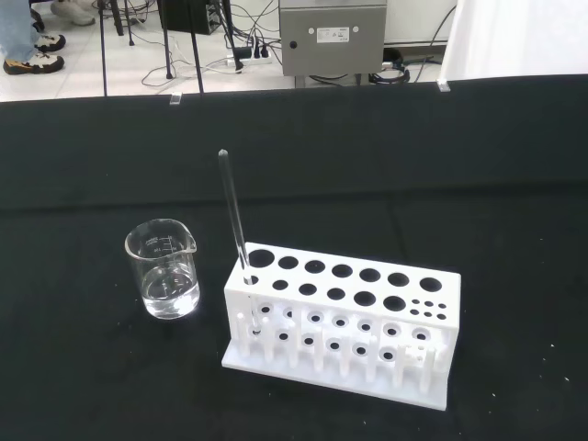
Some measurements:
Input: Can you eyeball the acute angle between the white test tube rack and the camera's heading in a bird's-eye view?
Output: approximately 74 degrees
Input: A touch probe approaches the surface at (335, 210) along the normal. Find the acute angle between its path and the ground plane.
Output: approximately 90 degrees
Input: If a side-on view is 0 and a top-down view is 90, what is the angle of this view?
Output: approximately 40 degrees
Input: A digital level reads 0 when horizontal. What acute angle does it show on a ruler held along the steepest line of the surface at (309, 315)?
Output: approximately 84 degrees
